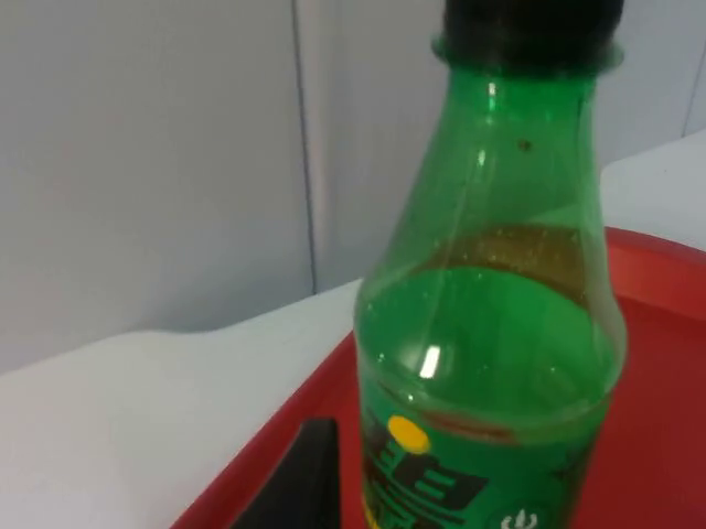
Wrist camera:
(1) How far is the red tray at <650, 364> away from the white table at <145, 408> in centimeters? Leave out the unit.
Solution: 28.2
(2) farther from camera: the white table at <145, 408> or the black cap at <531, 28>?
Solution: white table
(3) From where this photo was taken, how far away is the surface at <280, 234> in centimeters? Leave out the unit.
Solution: 44.1
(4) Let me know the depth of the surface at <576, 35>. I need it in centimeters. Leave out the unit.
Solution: 11.3
